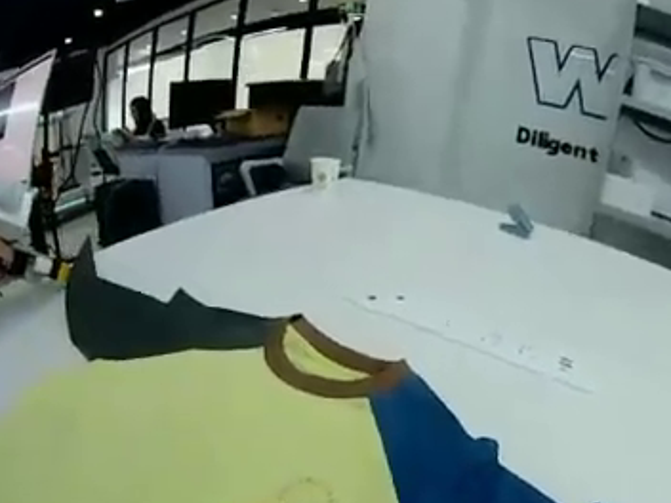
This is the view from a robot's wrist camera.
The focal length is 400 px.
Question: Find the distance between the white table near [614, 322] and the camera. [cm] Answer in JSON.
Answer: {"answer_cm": 43.7}

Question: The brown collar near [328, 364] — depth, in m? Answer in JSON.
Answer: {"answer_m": 0.339}

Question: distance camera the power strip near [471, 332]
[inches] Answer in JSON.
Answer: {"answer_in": 16.0}

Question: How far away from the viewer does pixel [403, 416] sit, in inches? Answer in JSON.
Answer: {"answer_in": 11.0}

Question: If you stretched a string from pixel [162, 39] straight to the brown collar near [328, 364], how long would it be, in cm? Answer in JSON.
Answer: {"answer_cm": 594.6}

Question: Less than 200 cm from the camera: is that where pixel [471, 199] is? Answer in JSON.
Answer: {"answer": false}

